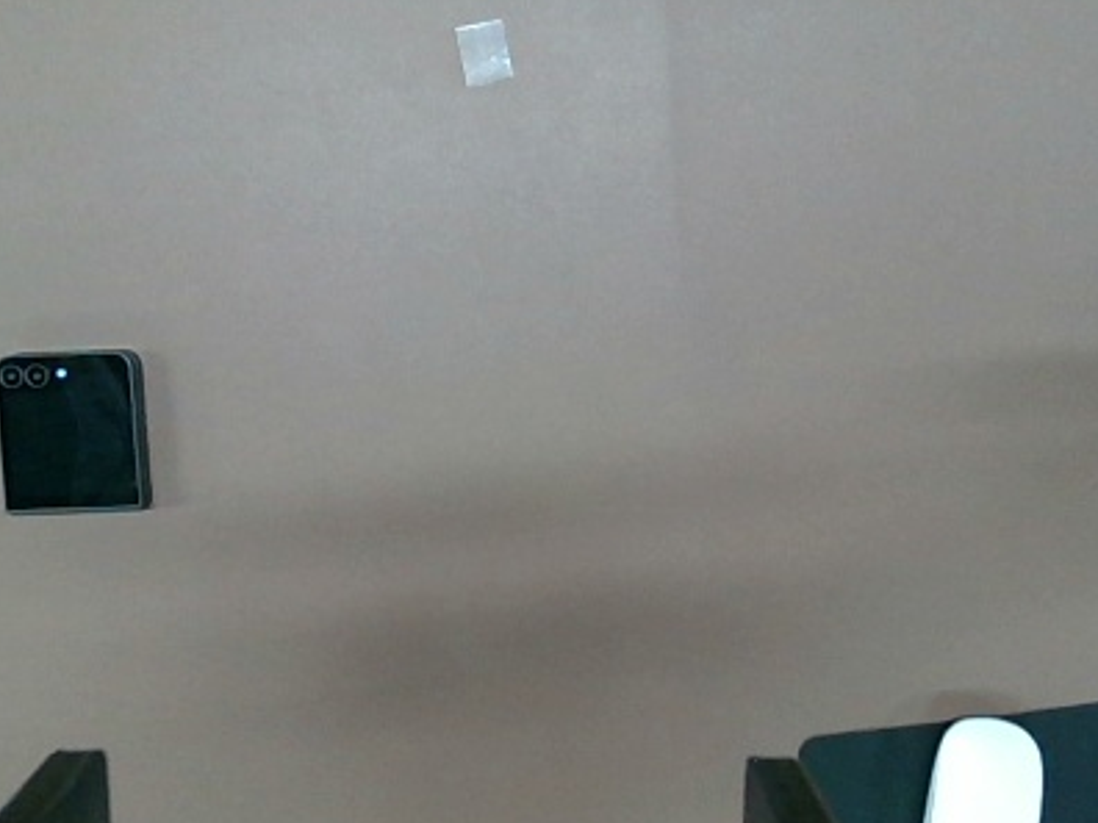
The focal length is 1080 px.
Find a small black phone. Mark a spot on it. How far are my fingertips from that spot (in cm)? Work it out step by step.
Where the fingertips would meet: at (429, 781), depth ≈ 16.4 cm
Small black phone: at (65, 405), depth ≈ 55.7 cm
Ahead = object depth - fingertip depth = 55.7 - 16.4 = 39.3 cm
Right of the fingertips ≈ -21.4 cm
Down from the fingertips ≈ -4.6 cm
Total distance = sqrt(ahead^2 + right^2 + down^2) = sqrt(39.3^2 + (-21.4)^2 + (-4.6)^2) = 45.0 cm
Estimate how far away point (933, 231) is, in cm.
55.2
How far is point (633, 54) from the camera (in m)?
0.542
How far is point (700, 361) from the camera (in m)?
0.560
